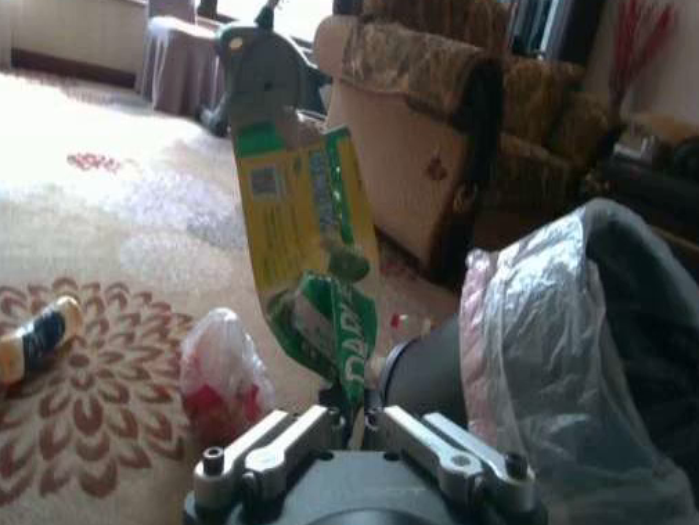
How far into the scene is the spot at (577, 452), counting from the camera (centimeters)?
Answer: ~33.1 cm
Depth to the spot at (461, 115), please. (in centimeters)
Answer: ~153.0 cm
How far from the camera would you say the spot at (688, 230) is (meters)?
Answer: ~1.260 m
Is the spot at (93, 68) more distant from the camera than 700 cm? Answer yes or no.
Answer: no
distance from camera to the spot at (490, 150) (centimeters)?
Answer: ~167.3 cm
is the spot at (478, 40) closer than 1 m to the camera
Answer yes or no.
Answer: no
